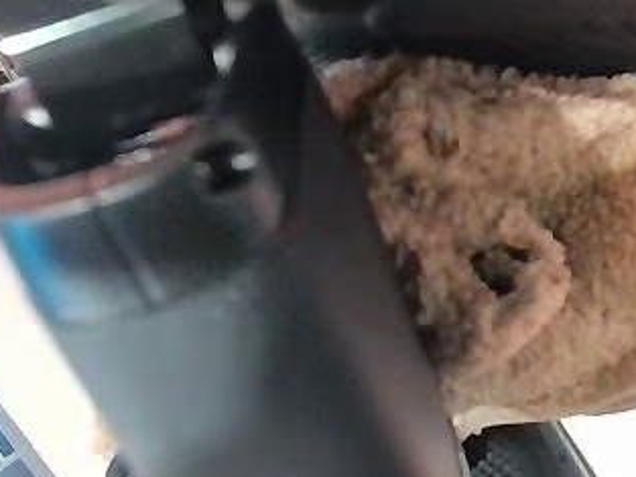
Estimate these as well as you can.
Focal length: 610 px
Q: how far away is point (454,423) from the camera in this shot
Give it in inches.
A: 3.6 inches
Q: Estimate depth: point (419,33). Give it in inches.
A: 2.8 inches
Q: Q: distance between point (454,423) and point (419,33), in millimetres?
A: 56 millimetres
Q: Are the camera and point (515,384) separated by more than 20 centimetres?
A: No
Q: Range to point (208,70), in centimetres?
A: 6.0 centimetres
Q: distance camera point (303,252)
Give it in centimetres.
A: 6.4 centimetres
